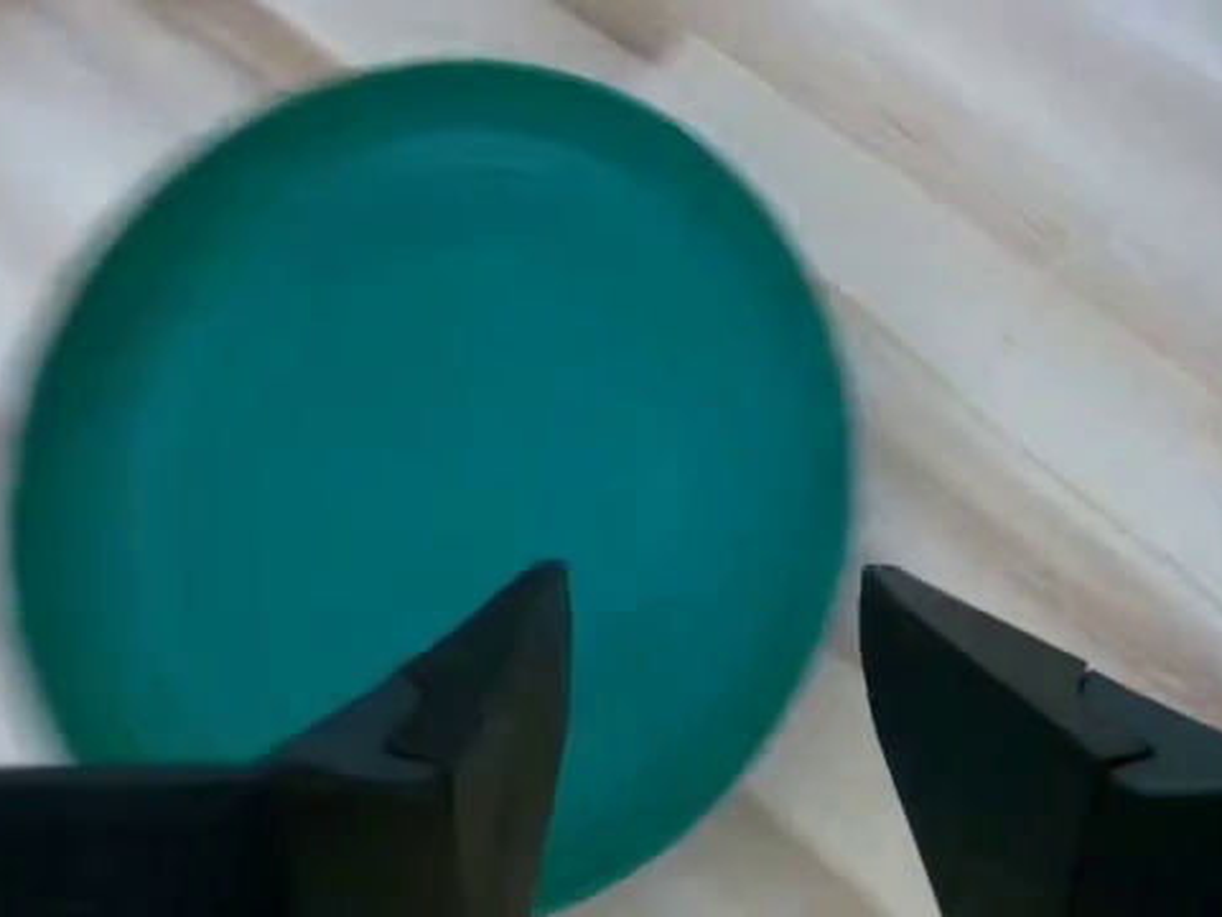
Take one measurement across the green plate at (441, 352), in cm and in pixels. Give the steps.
Physical size ≈ 25.2 cm
Edges: (58, 334), (835, 579)
Apparent size = √((835 − 58)² + (579 − 334)²) = 815 px
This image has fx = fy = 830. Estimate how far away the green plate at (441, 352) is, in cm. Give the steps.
Distance = focal length × physical size / apparent size = 830 × 25.2 / 815 = 25.7 cm
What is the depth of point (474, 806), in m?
0.06
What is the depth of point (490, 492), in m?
0.26
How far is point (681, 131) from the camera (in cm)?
25.7
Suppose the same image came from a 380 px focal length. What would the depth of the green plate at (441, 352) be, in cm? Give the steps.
Distance = focal length × physical size / apparent size = 380 × 25.2 / 815 = 11.7 cm
